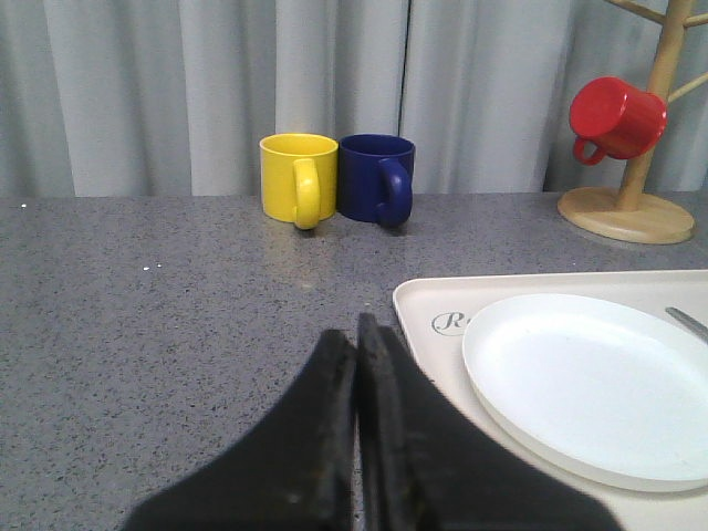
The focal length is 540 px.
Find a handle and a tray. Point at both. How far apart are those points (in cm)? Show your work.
Handle: pixel (392, 212), depth ≈ 58.9 cm
Tray: pixel (434, 306), depth ≈ 47.0 cm
Difference in the image plane ≈ 9.2 cm
Depth difference = 58.9 - 47.0 = 11.9 cm
Straight-line distance = √(difference in the image plane² + depth difference²) = √(9.2² + 11.9²) = 15.0 cm
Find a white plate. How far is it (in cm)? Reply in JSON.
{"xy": [593, 382], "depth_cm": 38.8}
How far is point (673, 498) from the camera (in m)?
0.303
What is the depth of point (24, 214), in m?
0.613
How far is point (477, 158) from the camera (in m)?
0.713
